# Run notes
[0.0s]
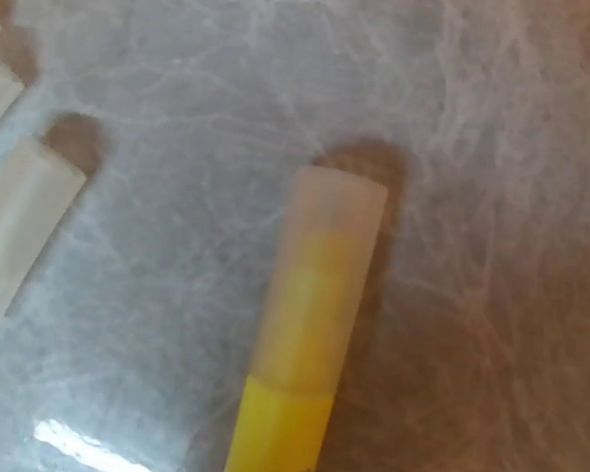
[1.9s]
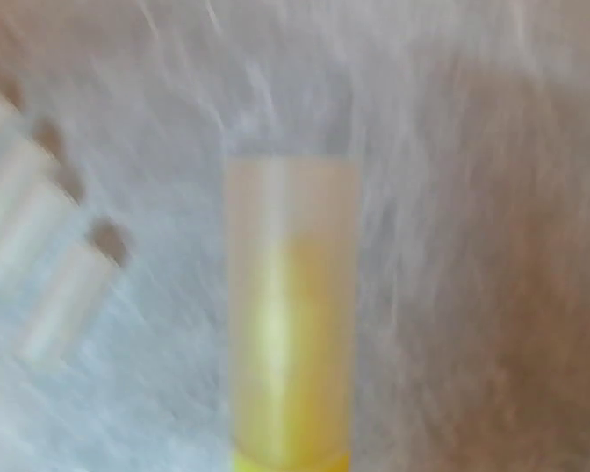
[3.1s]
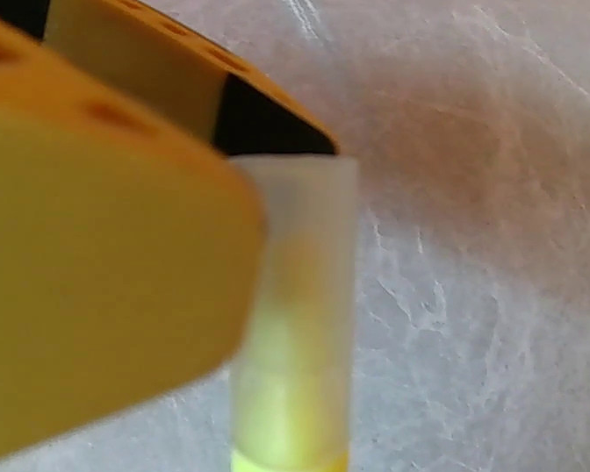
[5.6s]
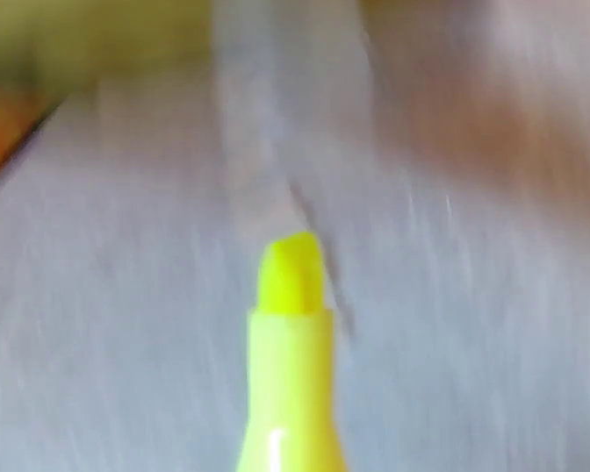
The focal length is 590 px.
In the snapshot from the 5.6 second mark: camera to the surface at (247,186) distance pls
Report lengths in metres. 0.354 m.
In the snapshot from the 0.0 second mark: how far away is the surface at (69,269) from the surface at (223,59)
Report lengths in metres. 0.049 m.
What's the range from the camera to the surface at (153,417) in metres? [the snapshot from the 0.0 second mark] 0.106 m.
